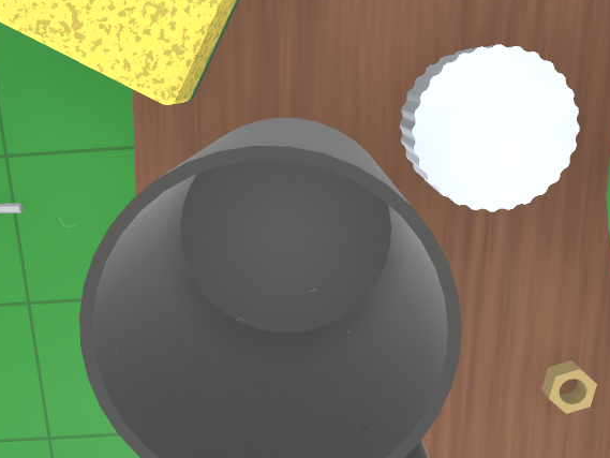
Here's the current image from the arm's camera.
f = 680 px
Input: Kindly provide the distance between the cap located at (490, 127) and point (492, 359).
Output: Approximately 3.8 in.
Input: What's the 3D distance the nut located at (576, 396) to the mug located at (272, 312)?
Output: Approximately 4.8 in.
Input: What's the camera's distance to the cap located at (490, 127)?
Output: Approximately 8.4 in.
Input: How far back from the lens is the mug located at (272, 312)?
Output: Approximately 10.1 in.
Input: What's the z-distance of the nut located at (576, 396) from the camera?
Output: Approximately 10.3 in.
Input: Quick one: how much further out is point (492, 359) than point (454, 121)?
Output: Approximately 2.0 in.
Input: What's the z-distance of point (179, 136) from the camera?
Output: Approximately 9.7 in.
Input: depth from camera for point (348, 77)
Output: Approximately 9.5 in.
